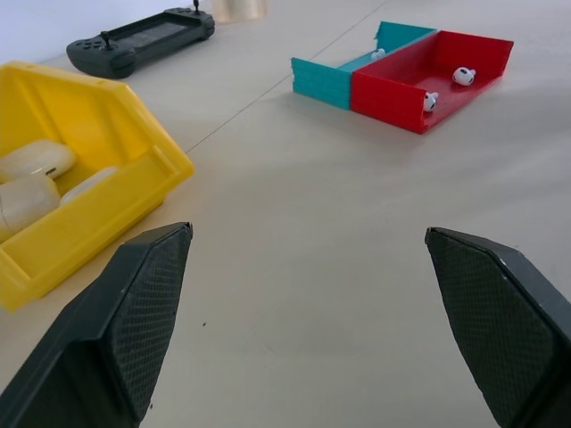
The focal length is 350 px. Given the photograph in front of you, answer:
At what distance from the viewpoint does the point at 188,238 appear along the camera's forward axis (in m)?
0.098

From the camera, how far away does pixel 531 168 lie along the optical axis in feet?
0.840

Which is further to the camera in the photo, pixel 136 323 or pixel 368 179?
pixel 368 179

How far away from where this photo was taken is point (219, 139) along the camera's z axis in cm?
33.9

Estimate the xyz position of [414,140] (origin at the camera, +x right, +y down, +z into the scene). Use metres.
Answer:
(0.111, -0.065, 0.300)

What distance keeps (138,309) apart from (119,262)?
12 millimetres

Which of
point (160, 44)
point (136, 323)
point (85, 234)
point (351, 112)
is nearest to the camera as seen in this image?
point (136, 323)

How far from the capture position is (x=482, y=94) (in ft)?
1.153

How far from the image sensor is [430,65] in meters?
0.394

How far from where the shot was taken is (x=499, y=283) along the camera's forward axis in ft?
0.227

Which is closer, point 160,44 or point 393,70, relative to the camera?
point 393,70

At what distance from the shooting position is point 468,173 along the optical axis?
0.849 feet

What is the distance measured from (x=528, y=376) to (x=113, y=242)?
0.227 m

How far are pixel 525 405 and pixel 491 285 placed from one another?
22 millimetres

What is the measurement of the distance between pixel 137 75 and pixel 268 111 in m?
0.268

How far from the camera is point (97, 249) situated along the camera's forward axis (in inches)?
7.98

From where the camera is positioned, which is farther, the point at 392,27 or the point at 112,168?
the point at 392,27

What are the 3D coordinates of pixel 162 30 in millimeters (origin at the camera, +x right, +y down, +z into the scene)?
(-194, -295, 554)

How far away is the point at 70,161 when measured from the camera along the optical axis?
0.939ft

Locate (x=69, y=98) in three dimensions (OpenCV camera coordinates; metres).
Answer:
(-0.162, -0.089, 0.262)

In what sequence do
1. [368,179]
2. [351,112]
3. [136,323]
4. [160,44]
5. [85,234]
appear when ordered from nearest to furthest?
[136,323] < [85,234] < [368,179] < [351,112] < [160,44]

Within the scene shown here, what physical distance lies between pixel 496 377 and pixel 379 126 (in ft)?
0.934

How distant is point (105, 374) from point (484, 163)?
28.4 cm
